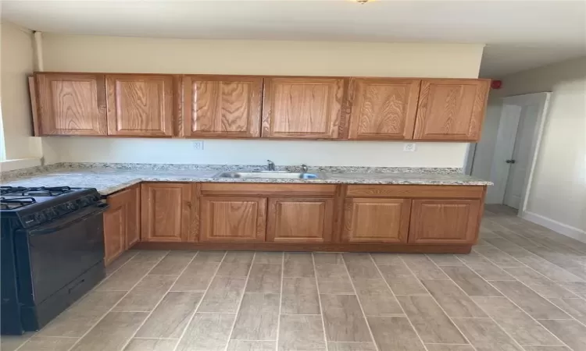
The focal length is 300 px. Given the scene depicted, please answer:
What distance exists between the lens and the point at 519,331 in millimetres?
2039

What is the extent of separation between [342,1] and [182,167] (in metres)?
2.45

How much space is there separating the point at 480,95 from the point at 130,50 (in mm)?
3806

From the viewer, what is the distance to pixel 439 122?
320 centimetres

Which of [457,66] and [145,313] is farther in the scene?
[457,66]

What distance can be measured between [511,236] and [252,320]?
3.65 meters

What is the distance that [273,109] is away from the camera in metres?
3.16

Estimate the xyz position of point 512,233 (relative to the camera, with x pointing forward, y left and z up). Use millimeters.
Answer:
(4027, -2971, -786)

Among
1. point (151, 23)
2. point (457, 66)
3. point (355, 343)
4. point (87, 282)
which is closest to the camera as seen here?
point (355, 343)

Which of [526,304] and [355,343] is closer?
[355,343]

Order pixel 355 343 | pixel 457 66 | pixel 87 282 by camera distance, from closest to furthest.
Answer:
pixel 355 343 → pixel 87 282 → pixel 457 66

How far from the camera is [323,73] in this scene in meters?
3.38

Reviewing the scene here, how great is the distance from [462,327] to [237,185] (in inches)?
86.8

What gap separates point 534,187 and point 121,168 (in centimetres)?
582

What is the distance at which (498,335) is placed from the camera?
1994mm

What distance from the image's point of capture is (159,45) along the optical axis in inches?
130

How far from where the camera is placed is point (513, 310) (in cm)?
229

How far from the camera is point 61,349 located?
5.76 ft

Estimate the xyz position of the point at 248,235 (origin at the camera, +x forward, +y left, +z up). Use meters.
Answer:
(3.13, 0.47, -0.63)

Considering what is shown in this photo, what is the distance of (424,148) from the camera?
3.57 meters

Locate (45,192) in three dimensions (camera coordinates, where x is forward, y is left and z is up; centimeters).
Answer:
(221, 183, -12)

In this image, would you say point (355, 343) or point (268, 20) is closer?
point (355, 343)

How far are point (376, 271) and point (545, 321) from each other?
125 centimetres
